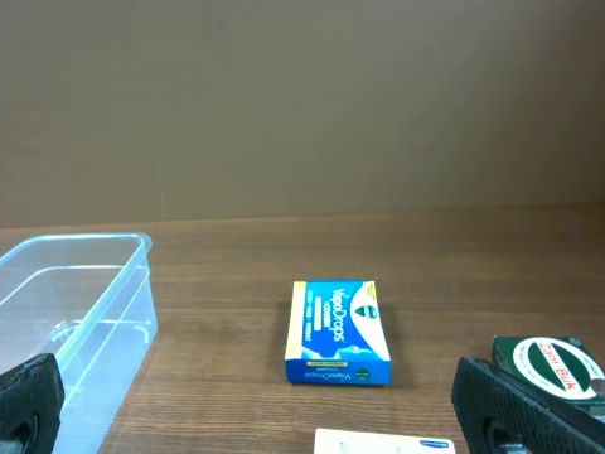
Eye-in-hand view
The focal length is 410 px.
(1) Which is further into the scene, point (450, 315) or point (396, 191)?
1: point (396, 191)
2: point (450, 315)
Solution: 1
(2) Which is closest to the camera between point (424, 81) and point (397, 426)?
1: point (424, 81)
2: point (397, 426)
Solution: 2
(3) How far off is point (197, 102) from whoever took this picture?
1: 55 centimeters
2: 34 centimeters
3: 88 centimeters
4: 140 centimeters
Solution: 1
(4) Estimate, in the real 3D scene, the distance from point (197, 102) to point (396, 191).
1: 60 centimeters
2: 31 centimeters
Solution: 2
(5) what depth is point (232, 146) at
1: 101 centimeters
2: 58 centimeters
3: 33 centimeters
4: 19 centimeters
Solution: 2
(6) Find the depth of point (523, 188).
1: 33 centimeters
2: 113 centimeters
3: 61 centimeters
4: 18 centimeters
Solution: 3
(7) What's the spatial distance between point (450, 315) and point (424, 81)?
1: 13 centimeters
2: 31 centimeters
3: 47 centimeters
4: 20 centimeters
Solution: 2
